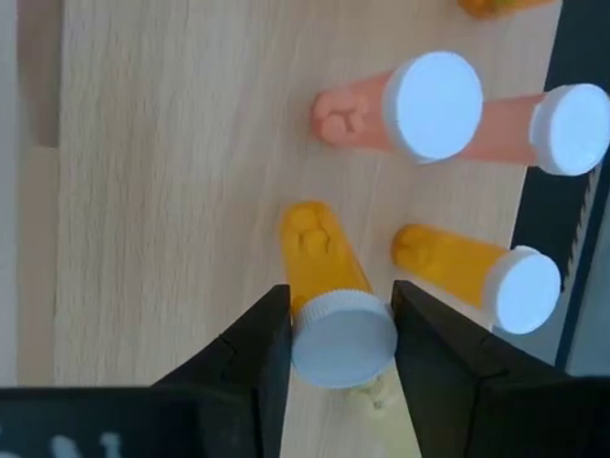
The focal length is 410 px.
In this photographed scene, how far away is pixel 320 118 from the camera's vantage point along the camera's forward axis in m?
0.151

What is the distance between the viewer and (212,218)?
15.2 cm

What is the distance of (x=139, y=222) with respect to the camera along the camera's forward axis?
14.3 centimetres

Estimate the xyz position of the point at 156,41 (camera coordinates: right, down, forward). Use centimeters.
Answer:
(-4.9, -6.2, 13.5)

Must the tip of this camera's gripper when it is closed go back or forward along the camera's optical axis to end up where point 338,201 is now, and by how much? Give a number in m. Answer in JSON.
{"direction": "forward", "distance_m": 0.059}

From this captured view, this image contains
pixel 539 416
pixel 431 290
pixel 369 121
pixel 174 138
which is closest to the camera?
pixel 539 416

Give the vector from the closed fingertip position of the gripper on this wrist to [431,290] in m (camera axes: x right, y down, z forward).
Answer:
(0.050, 0.010, 0.084)

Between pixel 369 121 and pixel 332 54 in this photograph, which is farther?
pixel 332 54

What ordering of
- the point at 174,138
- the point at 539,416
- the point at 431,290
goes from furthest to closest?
the point at 431,290 > the point at 174,138 > the point at 539,416

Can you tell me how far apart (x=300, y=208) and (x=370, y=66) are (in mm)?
63

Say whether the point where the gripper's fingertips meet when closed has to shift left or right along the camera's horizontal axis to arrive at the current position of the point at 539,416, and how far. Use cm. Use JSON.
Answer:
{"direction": "right", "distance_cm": 1.9}

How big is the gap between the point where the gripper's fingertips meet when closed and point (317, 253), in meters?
0.022

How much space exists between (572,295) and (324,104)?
5.760 ft

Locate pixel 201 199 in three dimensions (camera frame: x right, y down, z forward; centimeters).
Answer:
(-3.7, -1.1, 14.9)

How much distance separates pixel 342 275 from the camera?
117 mm

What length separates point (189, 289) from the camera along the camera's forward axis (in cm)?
15.4

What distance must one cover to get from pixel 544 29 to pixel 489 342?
0.179 meters

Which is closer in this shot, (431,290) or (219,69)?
(219,69)

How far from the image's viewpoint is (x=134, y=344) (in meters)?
0.150

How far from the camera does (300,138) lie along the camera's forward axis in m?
0.158

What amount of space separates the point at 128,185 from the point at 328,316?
0.087 meters

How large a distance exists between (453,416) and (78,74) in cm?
13.9

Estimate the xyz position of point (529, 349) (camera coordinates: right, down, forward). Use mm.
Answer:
(840, 450, 1555)

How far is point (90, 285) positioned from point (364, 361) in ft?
0.324

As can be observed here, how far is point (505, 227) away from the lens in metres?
0.202

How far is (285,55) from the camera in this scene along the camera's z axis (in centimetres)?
15.0

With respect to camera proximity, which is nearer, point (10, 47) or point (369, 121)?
point (369, 121)
